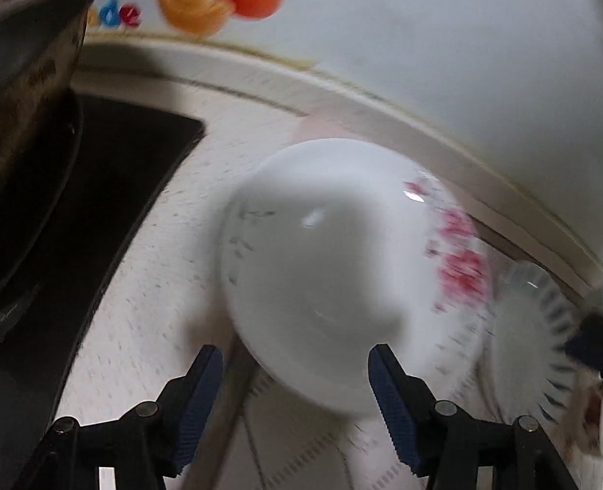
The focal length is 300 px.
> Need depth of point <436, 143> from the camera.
It's about 26.4 cm away.
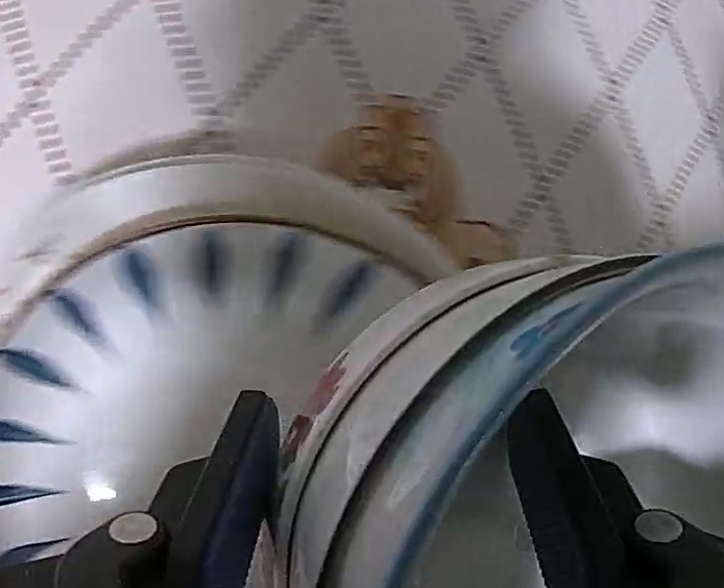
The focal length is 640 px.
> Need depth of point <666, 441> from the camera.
It's about 13.2 cm away.
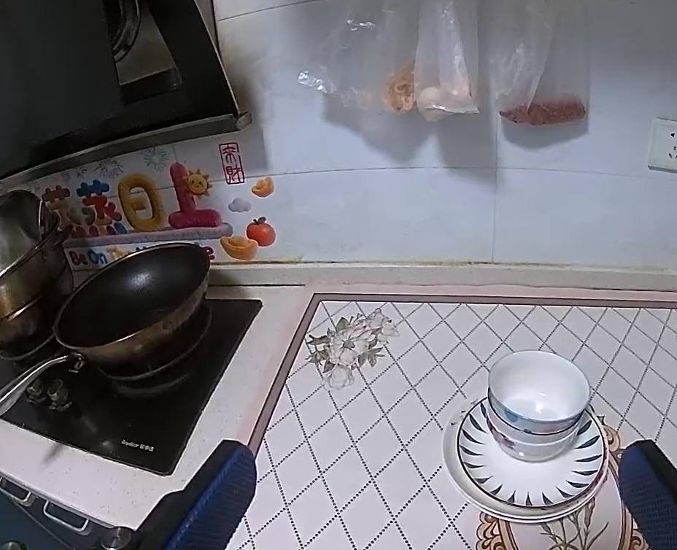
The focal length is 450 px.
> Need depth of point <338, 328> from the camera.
It's about 76.3 cm away.
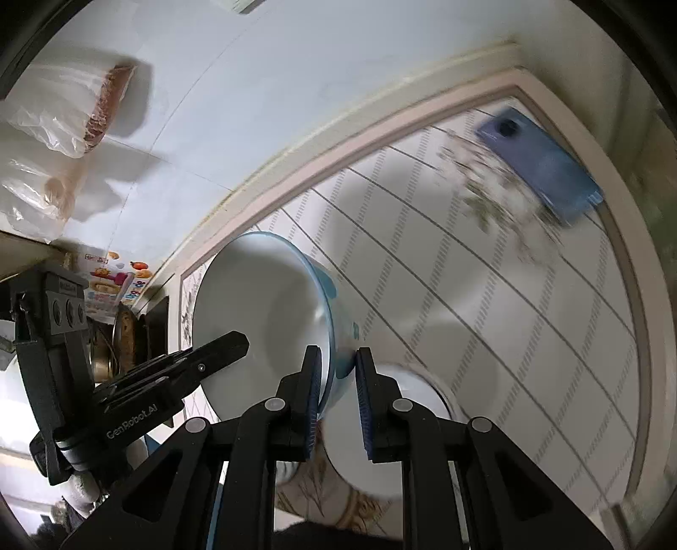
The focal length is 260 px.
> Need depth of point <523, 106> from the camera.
It's about 20.1 cm away.
